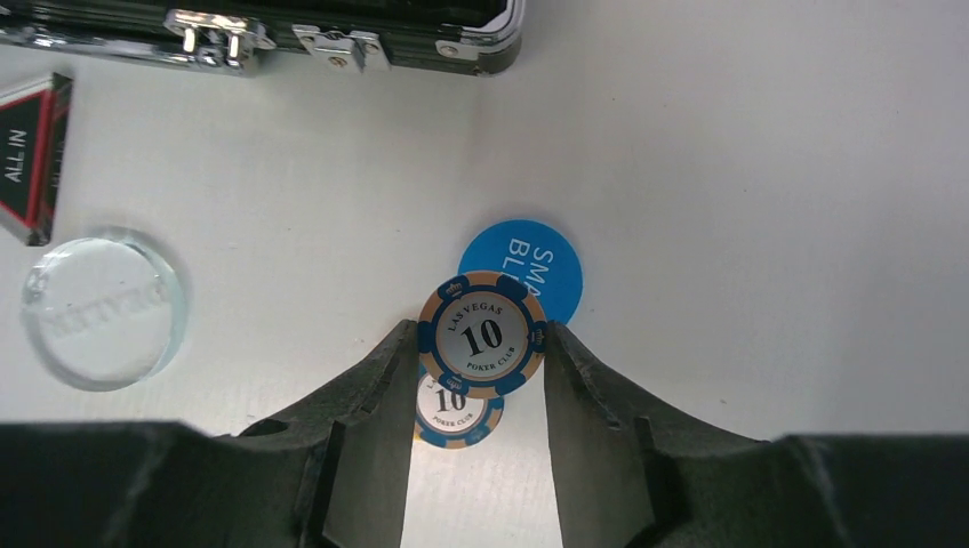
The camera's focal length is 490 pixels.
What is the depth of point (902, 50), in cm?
19.4
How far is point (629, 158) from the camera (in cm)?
19.8
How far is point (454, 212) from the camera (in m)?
0.201
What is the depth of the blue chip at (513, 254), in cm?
19.1
